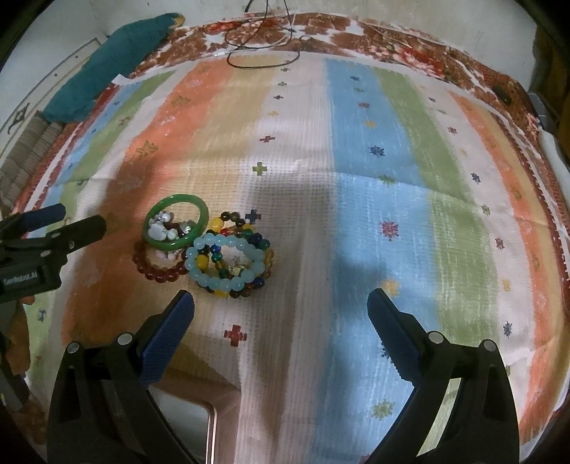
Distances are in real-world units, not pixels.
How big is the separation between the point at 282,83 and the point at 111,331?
0.458 m

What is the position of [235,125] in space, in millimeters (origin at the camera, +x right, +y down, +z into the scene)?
(-71, -156, 285)

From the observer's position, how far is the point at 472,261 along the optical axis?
0.617 feet

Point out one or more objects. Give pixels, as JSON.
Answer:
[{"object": "green bangle", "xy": [176, 245]}, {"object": "multicoloured bead bracelet", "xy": [261, 245]}, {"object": "box", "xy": [200, 428]}, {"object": "dark red bead bracelet", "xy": [156, 274]}, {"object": "light blue bead bracelet", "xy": [225, 284]}]

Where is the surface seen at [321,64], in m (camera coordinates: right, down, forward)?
(0.084, -0.383, 0.382)

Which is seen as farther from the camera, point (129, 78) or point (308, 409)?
point (129, 78)

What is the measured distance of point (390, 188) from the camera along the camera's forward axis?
22.2cm

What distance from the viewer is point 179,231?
0.209 meters

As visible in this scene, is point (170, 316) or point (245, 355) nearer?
point (170, 316)

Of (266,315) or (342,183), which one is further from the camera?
(342,183)

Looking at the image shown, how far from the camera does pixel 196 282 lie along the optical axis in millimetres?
195

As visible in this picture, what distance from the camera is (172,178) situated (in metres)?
0.248

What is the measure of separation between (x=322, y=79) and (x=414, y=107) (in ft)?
0.619

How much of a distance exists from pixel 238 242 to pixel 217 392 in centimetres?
13.3

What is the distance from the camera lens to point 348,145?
0.857 ft

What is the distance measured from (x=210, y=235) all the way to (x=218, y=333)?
0.306 ft

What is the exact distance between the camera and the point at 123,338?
2.42 inches

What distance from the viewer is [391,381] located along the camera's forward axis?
0.144 meters
